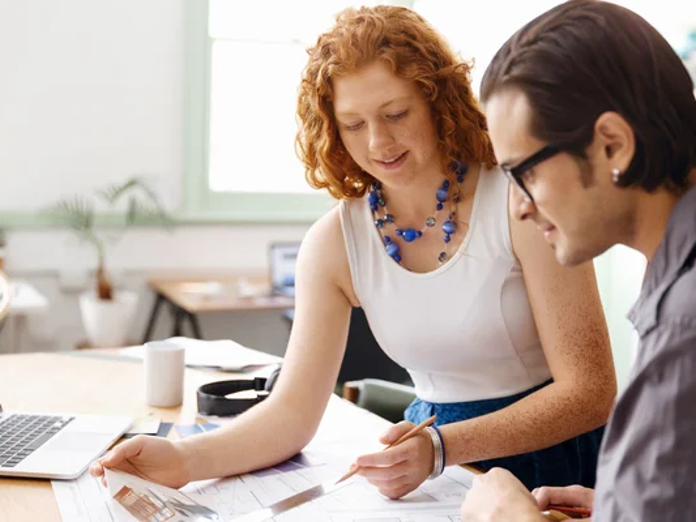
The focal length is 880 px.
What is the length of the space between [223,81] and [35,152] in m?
0.98

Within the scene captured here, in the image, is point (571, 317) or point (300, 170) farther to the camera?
point (300, 170)

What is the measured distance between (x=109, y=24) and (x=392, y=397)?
2.86 m

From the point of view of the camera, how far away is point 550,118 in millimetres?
794

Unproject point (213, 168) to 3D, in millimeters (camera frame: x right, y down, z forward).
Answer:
(-685, -469, 4484)

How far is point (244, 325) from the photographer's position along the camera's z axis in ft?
14.8

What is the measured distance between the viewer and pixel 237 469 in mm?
1323

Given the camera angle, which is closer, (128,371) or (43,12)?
(128,371)

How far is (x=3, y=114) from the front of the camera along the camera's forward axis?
157 inches

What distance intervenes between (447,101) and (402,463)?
0.60 m

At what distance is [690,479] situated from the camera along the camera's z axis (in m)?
0.72

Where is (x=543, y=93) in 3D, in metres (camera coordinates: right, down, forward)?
(0.18, -0.15, 0.79)

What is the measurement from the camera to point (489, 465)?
4.81 ft

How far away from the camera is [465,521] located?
104 cm

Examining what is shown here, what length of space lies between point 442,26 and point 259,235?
4.93 feet

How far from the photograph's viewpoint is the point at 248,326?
452cm

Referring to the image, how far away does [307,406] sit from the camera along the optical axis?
4.74ft

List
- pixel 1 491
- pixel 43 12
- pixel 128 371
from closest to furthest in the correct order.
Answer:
pixel 1 491
pixel 128 371
pixel 43 12

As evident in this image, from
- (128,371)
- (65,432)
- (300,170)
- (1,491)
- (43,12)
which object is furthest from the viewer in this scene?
(300,170)

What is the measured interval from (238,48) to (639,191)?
3.87 meters

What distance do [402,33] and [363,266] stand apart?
15.4 inches

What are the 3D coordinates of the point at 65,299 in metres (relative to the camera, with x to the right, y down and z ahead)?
(-1.35, 0.19, 4.24)

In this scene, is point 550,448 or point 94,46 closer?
point 550,448
